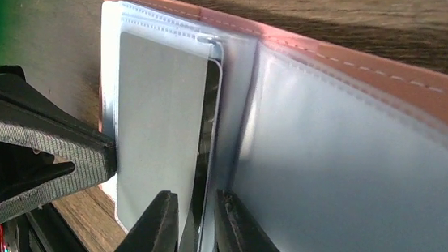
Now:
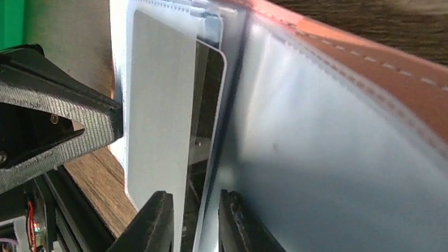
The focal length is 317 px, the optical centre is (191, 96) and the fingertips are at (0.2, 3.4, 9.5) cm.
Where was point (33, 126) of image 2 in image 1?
[14, 159]
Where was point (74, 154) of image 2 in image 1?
[61, 192]
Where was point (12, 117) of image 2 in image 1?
out of view
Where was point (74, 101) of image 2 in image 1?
[64, 138]
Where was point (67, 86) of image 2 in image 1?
[56, 119]
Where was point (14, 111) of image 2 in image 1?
out of view
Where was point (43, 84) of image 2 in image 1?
[30, 118]
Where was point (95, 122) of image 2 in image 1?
[87, 161]
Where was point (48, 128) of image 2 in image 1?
[30, 160]
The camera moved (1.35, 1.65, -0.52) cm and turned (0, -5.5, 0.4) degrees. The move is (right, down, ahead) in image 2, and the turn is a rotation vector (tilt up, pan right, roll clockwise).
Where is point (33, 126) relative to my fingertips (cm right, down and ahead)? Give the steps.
Match in image 1: (14, 159)
Lens distortion: small
With the camera's turn undone = (14, 159) rotated by (0, 5.5, -0.4) degrees = (52, 157)
Disparity in y = 157 - 126 = 31 px
Pixels from centre = 157 - 96 = 61 px
Depth = (focal length * move down - pixels from centre * move ahead) / disparity = (317 * 1.65 - 61 * (-0.52)) / 31 = (523.05 - (-31.72)) / 31 = 554.77 / 31 = 17.9 cm
Right of the camera = (x - centre x) * depth / focal length = (33 - 191) * 17.9 / 317 = -8.9 cm
Down from the camera = (y - centre y) * depth / focal length = (126 - 96) * 17.9 / 317 = 1.7 cm
Offset = (right, down, depth) - fingertips = (-8.9, 1.7, 17.9) - (0.2, 3.4, 9.5) = (-9.1, -1.7, 8.4) cm
Between the fingers? no
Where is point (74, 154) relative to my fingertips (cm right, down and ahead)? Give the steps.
Match in image 1: (61, 192)
Lens distortion: small
With the camera's turn undone = (61, 192) rotated by (0, 5.5, -0.4) degrees = (96, 190)
Disparity in y = 190 - 154 = 36 px
Pixels from centre = 190 - 96 = 94 px
Depth = (focal length * move down - pixels from centre * move ahead) / disparity = (317 * 1.65 - 94 * (-0.52)) / 36 = (523.05 - (-48.88)) / 36 = 571.93 / 36 = 15.9 cm
Right of the camera = (x - centre x) * depth / focal length = (74 - 191) * 15.9 / 317 = -5.9 cm
Down from the camera = (y - centre y) * depth / focal length = (154 - 96) * 15.9 / 317 = 2.9 cm
Offset = (right, down, depth) - fingertips = (-5.9, 2.9, 15.9) - (0.2, 3.4, 9.5) = (-6.1, -0.5, 6.4) cm
Between the fingers? no
